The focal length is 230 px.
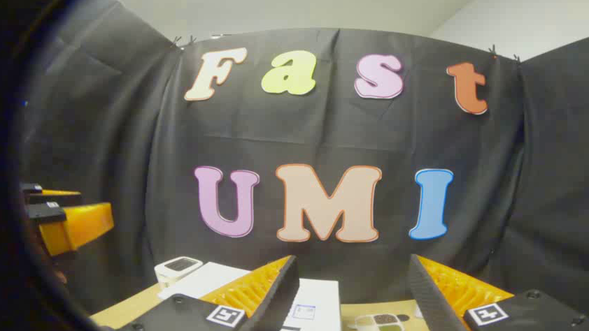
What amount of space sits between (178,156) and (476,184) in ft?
3.994

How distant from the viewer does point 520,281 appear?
0.427 m

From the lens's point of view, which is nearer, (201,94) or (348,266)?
(348,266)

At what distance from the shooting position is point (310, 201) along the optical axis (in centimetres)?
78.7

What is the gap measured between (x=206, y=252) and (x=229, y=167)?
1.319 ft

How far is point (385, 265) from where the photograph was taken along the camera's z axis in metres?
0.733

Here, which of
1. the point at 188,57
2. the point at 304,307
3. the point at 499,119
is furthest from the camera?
the point at 188,57

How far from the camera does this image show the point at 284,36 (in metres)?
0.876

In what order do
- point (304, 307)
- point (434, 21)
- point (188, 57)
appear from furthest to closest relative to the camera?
point (434, 21)
point (188, 57)
point (304, 307)

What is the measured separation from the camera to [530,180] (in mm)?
531

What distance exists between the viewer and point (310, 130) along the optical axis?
31.84 inches

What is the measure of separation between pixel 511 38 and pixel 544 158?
0.999 m

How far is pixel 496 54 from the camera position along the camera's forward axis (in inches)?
25.53

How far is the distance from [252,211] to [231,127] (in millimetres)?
368

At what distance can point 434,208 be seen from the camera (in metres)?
0.713

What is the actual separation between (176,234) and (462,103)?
134.1cm

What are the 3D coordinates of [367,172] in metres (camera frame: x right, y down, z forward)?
(0.259, 0.028, 0.765)

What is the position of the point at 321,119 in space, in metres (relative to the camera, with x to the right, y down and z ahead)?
(0.095, -0.194, 0.805)

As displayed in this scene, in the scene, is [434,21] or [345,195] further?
[434,21]

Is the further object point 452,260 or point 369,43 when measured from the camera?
point 369,43

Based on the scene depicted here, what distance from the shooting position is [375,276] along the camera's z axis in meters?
0.735

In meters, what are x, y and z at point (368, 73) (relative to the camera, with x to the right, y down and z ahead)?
(0.282, -0.429, 0.802)

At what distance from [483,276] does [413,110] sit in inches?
38.32
